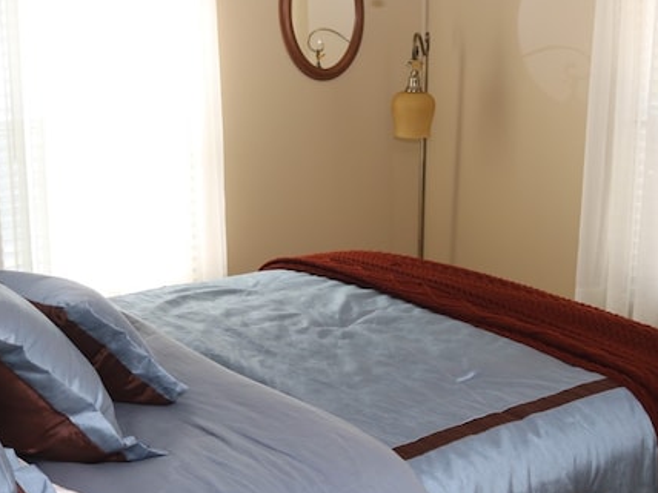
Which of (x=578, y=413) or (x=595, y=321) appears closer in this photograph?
(x=578, y=413)

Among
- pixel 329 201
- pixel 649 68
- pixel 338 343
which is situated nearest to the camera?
pixel 338 343

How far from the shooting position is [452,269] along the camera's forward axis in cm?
345

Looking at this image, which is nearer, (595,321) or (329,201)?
(595,321)

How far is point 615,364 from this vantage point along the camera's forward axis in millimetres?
2571

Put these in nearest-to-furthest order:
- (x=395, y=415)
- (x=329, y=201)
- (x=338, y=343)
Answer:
(x=395, y=415)
(x=338, y=343)
(x=329, y=201)

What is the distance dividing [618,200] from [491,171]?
840mm

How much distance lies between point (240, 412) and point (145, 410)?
8.0 inches

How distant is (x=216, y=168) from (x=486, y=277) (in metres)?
1.54

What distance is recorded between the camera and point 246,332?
2.92m

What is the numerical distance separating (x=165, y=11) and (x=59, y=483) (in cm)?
274

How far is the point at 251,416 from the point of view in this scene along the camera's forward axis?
2196mm

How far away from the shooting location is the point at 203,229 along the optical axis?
452cm

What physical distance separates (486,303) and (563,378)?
0.58 metres

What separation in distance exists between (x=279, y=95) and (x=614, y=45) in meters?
1.52

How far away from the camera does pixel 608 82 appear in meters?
4.16

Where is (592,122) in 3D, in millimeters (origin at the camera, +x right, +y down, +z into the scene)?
(1074, -508, 4226)

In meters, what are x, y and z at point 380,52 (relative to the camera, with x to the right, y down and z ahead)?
(0.25, -0.94, 5.06)

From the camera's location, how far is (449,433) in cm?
224

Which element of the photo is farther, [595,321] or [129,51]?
[129,51]

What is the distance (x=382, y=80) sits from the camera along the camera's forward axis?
16.7 ft

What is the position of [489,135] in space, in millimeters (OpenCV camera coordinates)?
(748, -516, 4858)

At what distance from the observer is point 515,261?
4864mm
